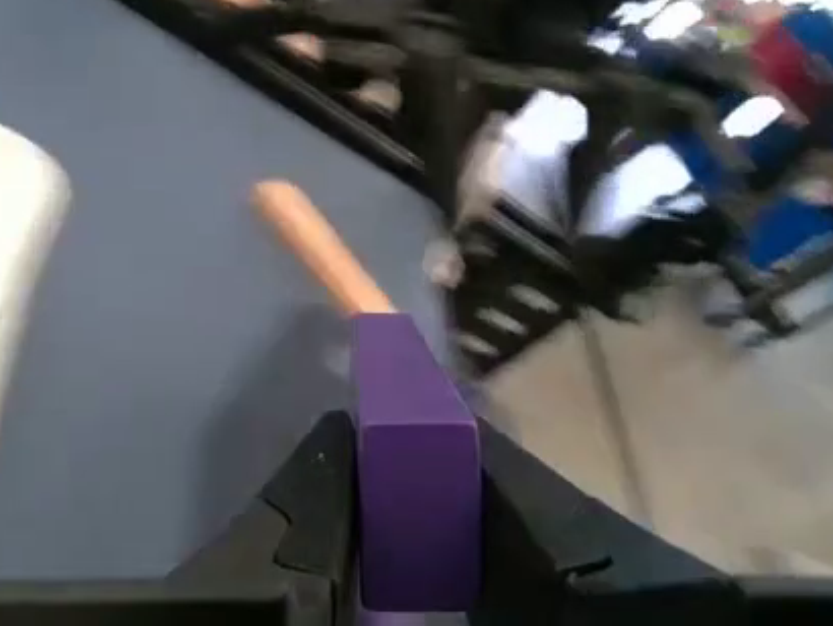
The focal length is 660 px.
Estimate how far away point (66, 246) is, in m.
0.33
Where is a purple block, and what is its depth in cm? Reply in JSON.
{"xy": [419, 448], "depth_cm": 8.0}
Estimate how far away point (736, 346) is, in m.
3.70
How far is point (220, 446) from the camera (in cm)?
31.6
